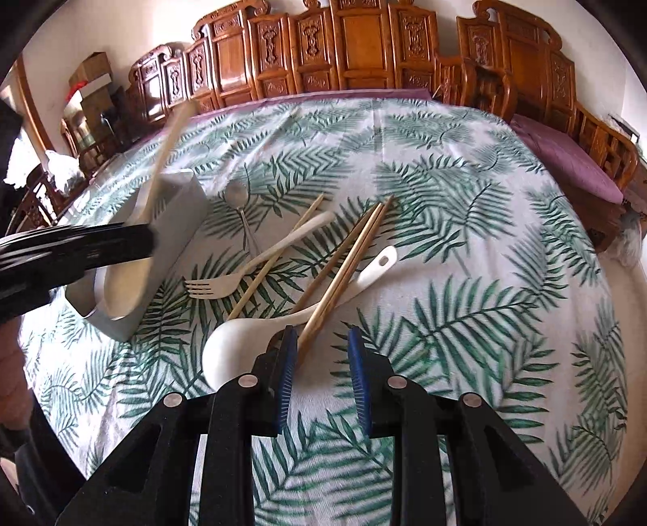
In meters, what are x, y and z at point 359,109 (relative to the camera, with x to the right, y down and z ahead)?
(0.077, -0.336, 0.428)

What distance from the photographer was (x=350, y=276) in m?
0.191

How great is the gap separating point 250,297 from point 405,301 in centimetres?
12.0

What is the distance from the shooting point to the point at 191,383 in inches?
6.15

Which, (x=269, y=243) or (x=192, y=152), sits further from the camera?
(x=192, y=152)

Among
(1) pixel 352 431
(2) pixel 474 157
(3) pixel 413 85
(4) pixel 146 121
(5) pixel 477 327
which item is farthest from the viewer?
(4) pixel 146 121

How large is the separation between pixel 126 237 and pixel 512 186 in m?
0.385

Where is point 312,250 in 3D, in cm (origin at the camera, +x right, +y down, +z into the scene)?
(-0.8, -2.0, 21.6)

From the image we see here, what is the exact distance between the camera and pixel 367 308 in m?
0.176

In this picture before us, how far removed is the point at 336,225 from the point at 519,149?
0.389 m

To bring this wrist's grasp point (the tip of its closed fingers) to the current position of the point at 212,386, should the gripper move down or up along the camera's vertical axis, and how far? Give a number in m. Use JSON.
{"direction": "down", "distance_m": 0.041}

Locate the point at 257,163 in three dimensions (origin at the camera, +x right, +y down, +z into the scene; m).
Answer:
(-0.094, -0.159, 0.330)

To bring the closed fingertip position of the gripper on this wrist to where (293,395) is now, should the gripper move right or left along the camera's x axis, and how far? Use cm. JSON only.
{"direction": "left", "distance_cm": 2.0}

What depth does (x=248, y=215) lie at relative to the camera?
0.848 feet

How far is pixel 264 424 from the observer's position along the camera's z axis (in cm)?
6.4

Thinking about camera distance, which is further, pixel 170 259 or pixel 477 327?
pixel 170 259

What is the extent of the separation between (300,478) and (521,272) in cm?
23.5

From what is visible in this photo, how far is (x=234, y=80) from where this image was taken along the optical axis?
985 mm

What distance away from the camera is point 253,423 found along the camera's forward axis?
6.4 cm

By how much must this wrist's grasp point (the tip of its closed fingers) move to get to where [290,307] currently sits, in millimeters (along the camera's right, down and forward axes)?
(-24, -11, 56)

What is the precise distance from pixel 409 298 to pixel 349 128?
320 millimetres

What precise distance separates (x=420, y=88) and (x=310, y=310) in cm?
117.3

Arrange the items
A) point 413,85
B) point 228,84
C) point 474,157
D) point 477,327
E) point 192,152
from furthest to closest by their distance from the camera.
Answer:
point 228,84, point 413,85, point 192,152, point 474,157, point 477,327

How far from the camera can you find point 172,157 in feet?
1.457

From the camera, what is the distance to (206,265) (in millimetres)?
225

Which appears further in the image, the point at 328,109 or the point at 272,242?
the point at 328,109

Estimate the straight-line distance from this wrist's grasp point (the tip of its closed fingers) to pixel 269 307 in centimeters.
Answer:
7.3
